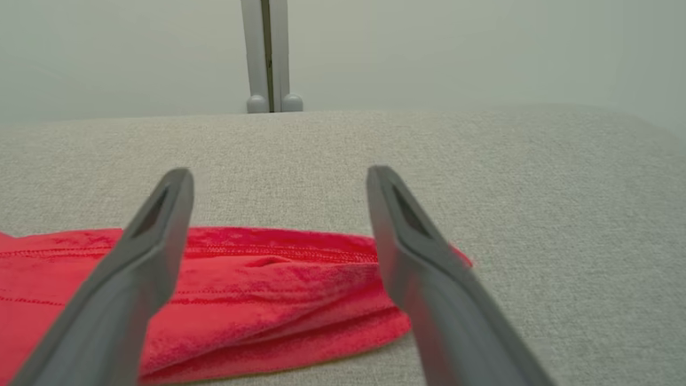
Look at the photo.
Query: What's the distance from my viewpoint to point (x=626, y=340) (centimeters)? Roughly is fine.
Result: 26
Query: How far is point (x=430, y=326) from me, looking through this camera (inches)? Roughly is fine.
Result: 3
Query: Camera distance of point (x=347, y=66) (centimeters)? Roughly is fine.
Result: 82
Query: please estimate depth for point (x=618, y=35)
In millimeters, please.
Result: 829
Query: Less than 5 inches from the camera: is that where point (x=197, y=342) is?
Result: no
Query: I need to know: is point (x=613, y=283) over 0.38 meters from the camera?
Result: no
